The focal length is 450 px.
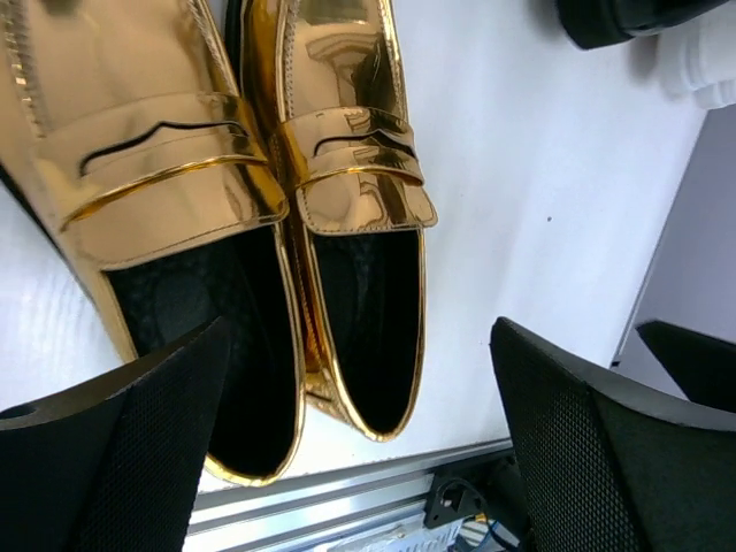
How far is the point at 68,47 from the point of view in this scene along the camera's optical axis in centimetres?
15.6

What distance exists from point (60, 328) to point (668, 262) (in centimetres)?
72.8

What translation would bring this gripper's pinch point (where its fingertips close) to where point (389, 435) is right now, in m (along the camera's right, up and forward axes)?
(0.014, -0.062, 0.081)

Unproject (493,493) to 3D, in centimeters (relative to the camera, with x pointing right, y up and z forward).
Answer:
(13.1, -22.7, 47.2)

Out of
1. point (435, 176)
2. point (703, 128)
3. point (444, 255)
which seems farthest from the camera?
point (703, 128)

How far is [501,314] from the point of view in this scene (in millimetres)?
425

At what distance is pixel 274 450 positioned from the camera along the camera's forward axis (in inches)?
7.69

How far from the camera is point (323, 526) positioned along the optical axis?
1.224 feet

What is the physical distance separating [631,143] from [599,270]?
13.9 centimetres

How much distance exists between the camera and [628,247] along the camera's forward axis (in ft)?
1.736

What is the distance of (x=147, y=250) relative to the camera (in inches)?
6.30

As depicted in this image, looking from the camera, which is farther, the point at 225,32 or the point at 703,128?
the point at 703,128

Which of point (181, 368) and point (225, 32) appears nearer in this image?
point (181, 368)

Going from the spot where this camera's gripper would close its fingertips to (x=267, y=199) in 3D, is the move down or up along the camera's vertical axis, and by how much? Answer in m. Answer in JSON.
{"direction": "up", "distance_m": 0.050}

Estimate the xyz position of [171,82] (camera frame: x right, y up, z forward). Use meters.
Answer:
(-0.075, 0.074, 0.169)

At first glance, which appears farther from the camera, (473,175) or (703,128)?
(703,128)

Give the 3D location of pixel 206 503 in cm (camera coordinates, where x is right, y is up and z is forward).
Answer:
(-11.0, -15.1, 30.2)

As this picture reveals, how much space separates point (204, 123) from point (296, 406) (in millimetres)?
122

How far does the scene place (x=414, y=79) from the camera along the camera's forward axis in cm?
29.4

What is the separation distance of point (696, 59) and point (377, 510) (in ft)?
1.579

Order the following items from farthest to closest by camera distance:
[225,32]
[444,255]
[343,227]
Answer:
[444,255]
[225,32]
[343,227]

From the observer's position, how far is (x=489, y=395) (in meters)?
0.455

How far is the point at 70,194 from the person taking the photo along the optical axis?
15.9cm

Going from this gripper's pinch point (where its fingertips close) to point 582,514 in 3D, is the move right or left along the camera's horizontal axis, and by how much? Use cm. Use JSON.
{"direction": "right", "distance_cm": 4.7}

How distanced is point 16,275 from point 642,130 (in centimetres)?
54.3

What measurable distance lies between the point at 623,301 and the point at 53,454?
24.33 inches

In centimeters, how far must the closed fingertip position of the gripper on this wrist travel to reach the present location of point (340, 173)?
8.3
